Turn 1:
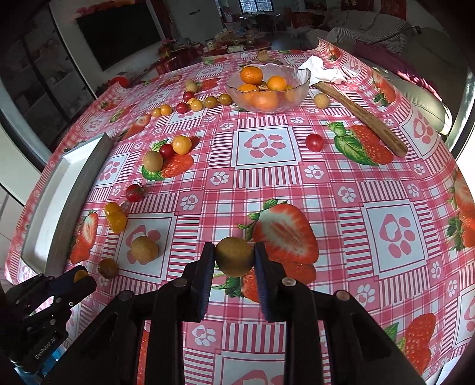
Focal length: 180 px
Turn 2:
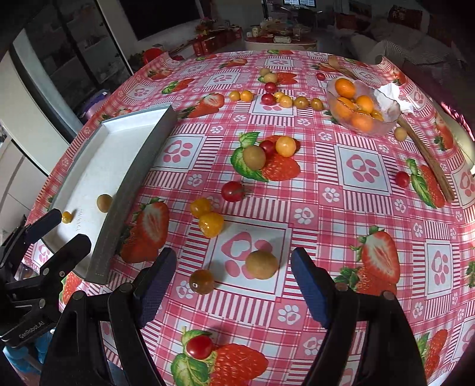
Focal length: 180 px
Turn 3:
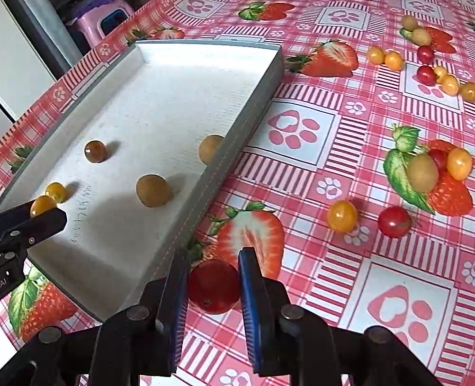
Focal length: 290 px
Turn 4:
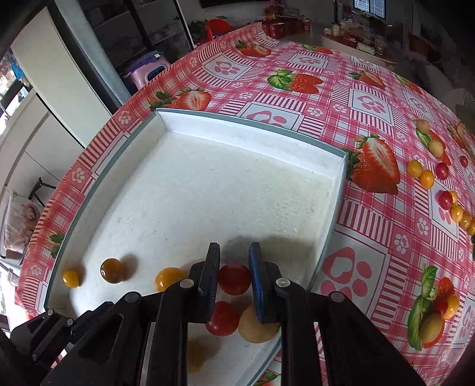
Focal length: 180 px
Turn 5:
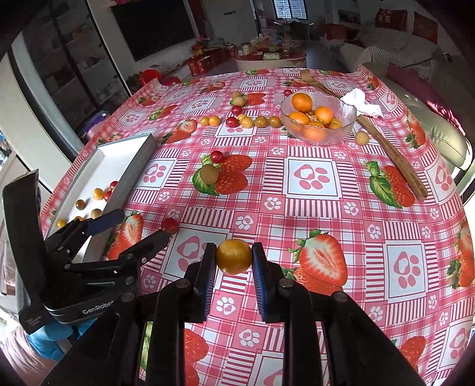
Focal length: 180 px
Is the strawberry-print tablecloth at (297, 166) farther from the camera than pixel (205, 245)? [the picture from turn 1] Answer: yep
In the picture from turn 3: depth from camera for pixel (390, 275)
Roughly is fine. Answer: Maybe 17 centimeters.
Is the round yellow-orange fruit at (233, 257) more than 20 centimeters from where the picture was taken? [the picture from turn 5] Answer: nope
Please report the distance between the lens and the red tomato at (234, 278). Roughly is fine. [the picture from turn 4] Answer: The red tomato at (234, 278) sits about 11 centimeters away.
